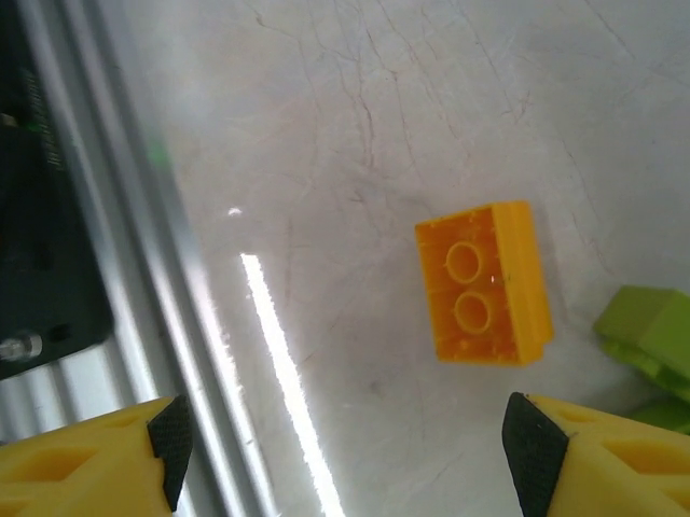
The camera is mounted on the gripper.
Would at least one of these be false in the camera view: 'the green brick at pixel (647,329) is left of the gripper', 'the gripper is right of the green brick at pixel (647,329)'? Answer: Yes
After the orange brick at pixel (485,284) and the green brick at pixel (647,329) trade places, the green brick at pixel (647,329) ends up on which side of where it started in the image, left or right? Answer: Left
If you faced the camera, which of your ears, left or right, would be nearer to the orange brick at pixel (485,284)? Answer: Left
